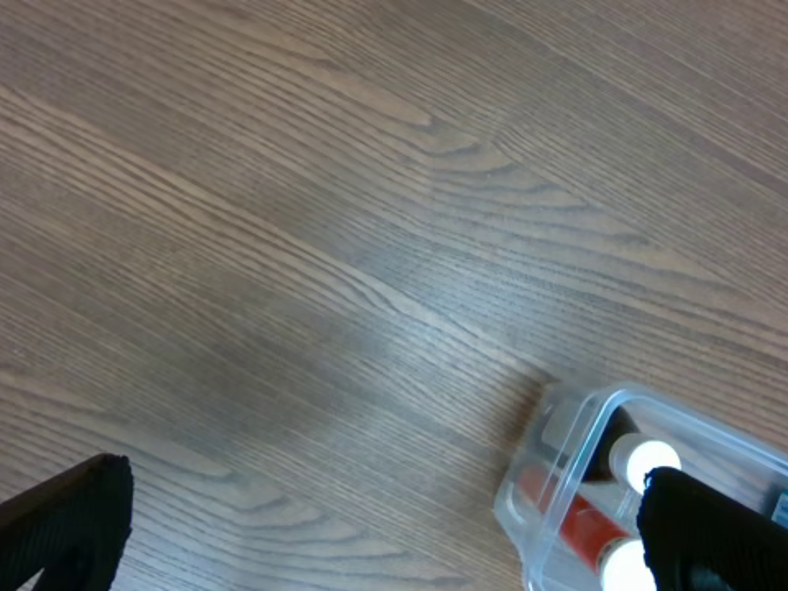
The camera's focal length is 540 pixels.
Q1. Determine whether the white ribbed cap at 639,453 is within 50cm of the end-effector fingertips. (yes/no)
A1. yes

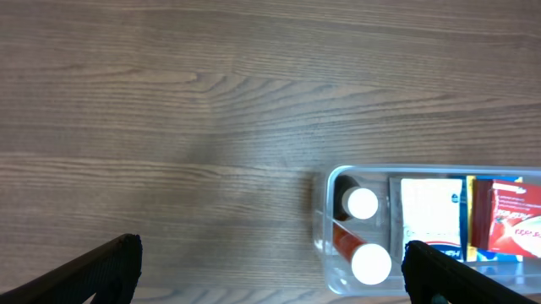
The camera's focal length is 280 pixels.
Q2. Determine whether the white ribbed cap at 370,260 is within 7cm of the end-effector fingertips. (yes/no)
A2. no

